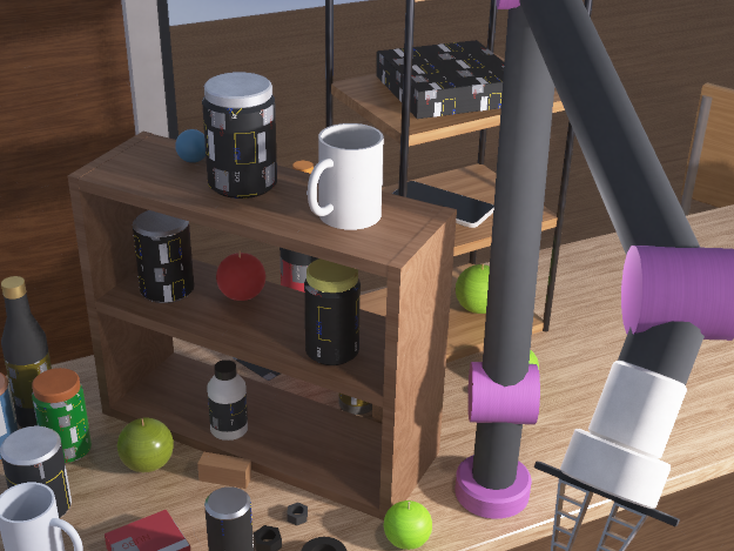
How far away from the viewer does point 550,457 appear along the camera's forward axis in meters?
1.50

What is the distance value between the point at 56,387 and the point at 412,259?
53.4cm

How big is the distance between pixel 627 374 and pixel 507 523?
585 mm

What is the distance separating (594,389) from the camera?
163.4 cm

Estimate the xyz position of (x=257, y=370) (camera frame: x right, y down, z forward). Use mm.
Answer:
(-169, 147, 1657)

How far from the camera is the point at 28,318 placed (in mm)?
1455

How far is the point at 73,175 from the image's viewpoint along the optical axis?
136.0 cm

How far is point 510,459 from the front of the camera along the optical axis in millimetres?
1370

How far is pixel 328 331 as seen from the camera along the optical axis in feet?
4.28

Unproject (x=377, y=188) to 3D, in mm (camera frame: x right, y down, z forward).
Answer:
(12, -101, 1247)

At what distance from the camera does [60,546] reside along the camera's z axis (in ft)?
4.23

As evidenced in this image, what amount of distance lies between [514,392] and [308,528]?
32.1cm

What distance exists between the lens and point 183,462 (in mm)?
1477

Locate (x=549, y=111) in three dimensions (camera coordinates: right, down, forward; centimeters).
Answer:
(20.1, -18.1, 119.2)

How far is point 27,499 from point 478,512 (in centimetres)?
56.6

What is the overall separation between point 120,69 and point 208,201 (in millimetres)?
1513

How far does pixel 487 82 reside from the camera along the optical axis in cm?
148.9

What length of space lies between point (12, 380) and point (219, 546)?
44.5 centimetres
